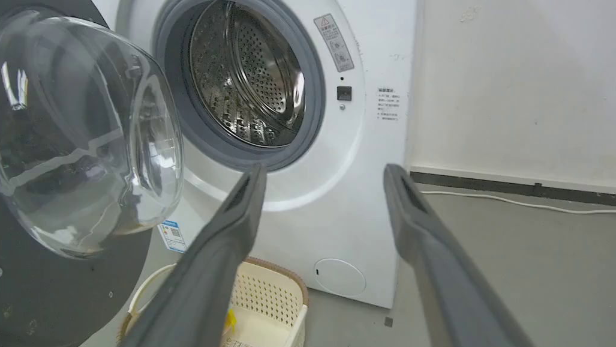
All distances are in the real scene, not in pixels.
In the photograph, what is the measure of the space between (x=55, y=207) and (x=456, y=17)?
91.1cm

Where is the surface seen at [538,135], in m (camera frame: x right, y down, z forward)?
(0.672, -0.110, 0.820)

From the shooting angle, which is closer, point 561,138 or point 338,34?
point 338,34

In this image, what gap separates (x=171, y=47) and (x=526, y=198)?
1.066m

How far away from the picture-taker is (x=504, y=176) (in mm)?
915

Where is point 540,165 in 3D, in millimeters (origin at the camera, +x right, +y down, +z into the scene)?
(705, -22, 862)

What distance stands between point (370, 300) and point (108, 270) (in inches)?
18.86

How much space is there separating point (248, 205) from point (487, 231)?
907 millimetres

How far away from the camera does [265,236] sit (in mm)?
635

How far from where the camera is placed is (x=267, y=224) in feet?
2.018

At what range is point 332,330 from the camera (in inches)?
24.75

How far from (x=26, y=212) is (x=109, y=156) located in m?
0.084

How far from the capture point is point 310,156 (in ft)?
1.692

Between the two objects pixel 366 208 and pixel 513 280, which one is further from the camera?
pixel 513 280

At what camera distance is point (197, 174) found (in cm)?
64.6

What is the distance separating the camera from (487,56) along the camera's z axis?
76.8cm

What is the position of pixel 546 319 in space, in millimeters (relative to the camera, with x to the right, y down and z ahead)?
(491, 301, 592)

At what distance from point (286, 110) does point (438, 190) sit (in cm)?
58.3

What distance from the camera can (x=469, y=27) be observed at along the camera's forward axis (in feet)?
2.458

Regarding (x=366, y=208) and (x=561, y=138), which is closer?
(x=366, y=208)

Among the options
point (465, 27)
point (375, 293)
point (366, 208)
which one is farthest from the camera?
point (465, 27)

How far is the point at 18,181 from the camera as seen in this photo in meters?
0.252

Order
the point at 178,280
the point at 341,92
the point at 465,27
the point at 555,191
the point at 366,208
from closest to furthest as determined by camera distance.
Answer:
the point at 178,280 < the point at 341,92 < the point at 366,208 < the point at 465,27 < the point at 555,191
